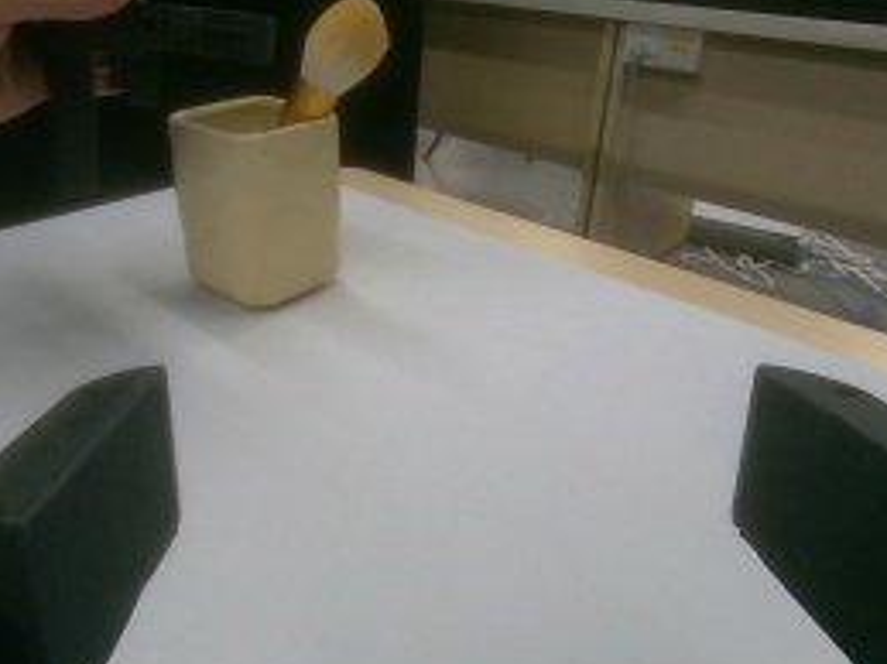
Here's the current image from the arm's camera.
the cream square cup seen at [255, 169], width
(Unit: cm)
Approximately 9.3 centimeters
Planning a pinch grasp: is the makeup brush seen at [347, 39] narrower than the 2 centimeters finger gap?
No
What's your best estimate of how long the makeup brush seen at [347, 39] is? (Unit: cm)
Approximately 7.4 centimeters
